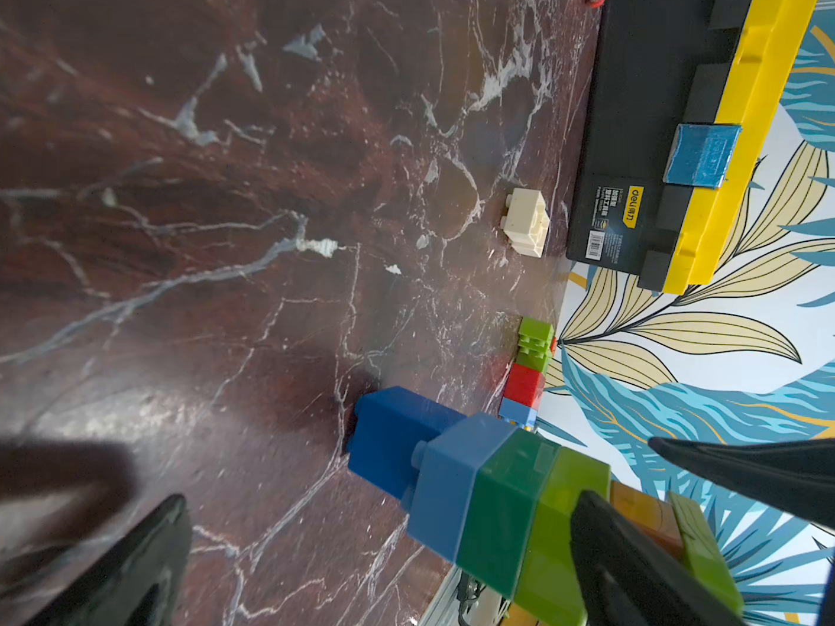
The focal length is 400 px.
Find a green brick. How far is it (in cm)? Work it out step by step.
Position in the image: (514, 473)
Edges: (481, 580), (527, 432)
Size in pixels = √((527 - 481)² + (580 - 432)²) = 155 px
Actual size ≈ 5.3 cm
Depth = focal length · actual size / size in pixels = 400 · 5.3 / 155 = 13.7 cm
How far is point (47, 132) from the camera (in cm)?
7.0
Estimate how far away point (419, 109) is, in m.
0.171
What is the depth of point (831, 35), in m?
0.577
